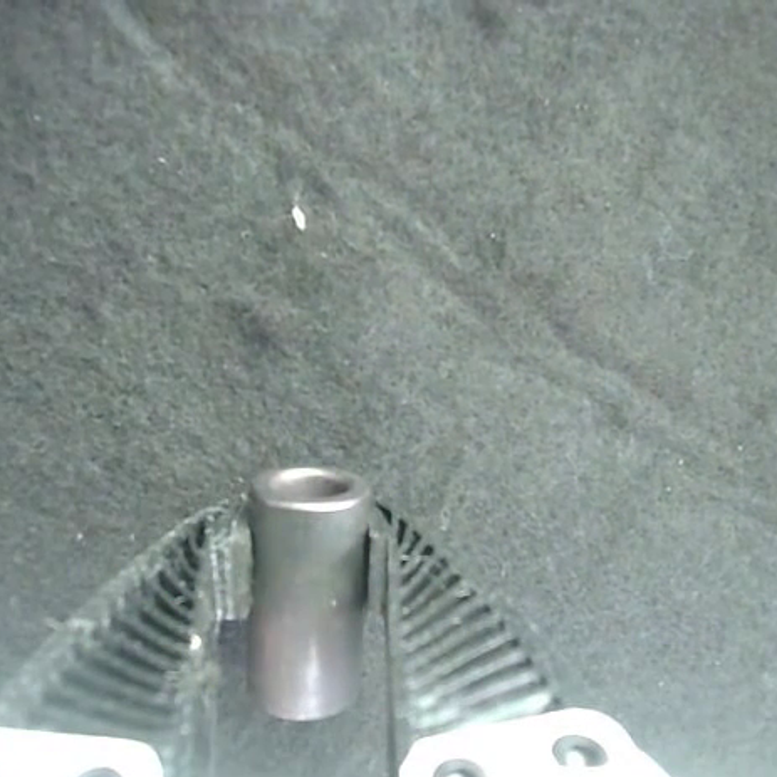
Can you estimate how long the upright dark sleeve at [306, 606] is, in centimetres? Return JSON.

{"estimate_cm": 4}

What would you say the width of the upright dark sleeve at [306, 606] is, in centimetres? Return JSON.

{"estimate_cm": 2}

